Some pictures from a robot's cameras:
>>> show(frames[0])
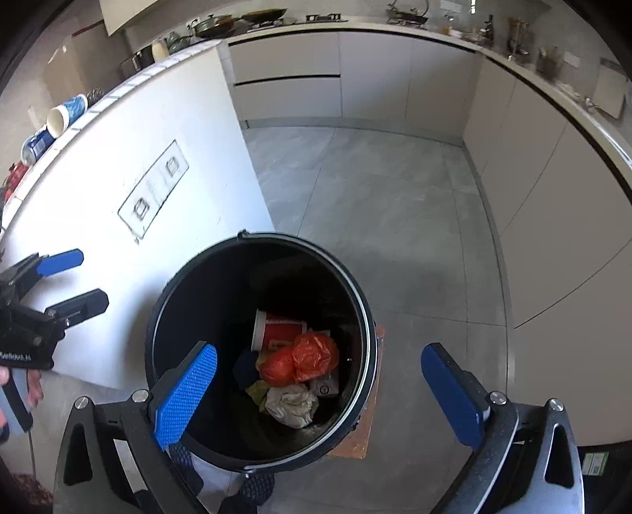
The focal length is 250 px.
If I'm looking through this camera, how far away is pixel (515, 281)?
About 735 mm.
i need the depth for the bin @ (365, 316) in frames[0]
About 203 mm.
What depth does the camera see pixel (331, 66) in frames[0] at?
About 1183 mm.
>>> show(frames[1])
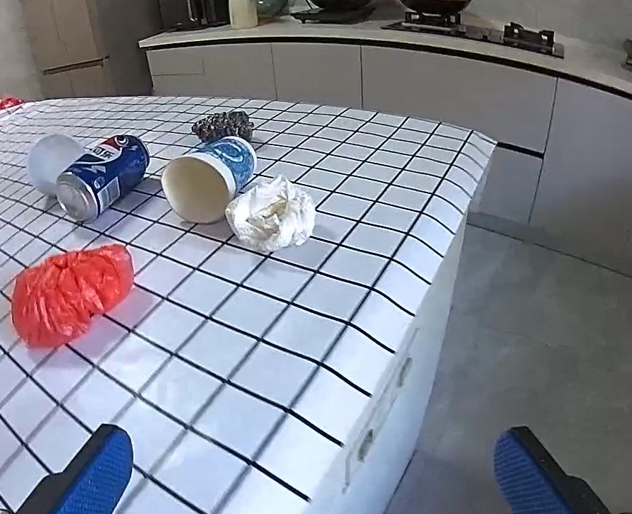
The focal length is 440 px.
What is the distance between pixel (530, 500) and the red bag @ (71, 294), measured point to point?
About 303 mm.
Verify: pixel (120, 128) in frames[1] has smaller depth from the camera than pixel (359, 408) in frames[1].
No.
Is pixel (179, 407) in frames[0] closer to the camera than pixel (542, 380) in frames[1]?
Yes.
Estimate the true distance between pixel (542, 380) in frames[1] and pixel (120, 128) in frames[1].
About 1321 mm.
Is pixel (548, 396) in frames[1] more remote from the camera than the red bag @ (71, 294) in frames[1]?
Yes.
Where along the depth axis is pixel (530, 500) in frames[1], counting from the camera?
About 79 mm.
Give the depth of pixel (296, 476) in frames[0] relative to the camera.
About 584 mm.
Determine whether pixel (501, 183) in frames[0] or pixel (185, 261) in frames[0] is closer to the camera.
Pixel (185, 261) in frames[0].
